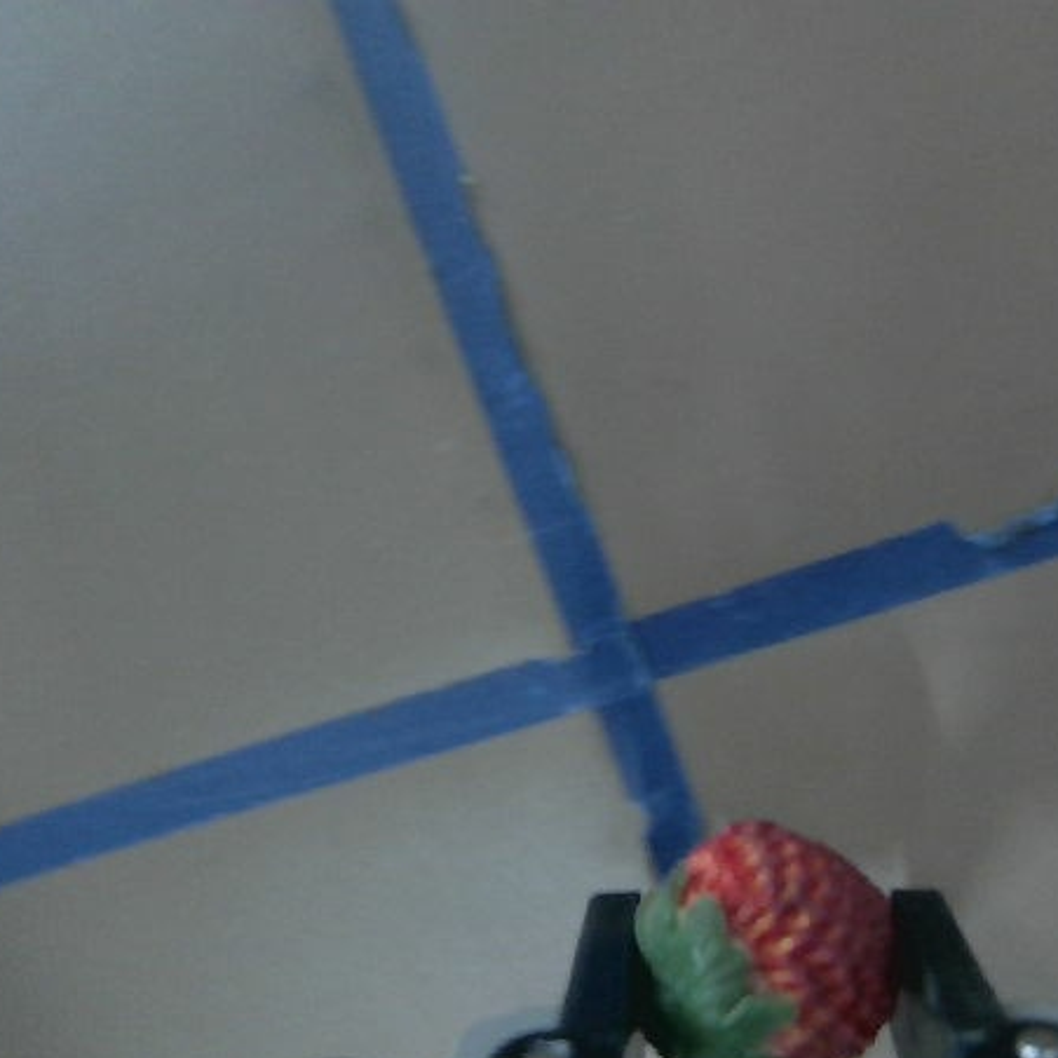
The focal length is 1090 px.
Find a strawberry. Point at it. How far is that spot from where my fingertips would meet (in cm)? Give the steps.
Where the fingertips would meet: at (764, 959), depth: about 16.0 cm
Strawberry: at (763, 937), depth: about 13.1 cm
Ahead = object depth - fingertip depth = 13.1 - 16.0 = -2.9 cm
Right of the fingertips: about -0.2 cm
Down from the fingertips: about -1.3 cm
Straight-line distance = sqrt(ahead^2 + right^2 + down^2) = sqrt((-2.9)^2 + (-0.2)^2 + (-1.3)^2) = 3.2 cm
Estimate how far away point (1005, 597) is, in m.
0.155
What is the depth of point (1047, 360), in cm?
14.9
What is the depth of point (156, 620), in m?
0.171
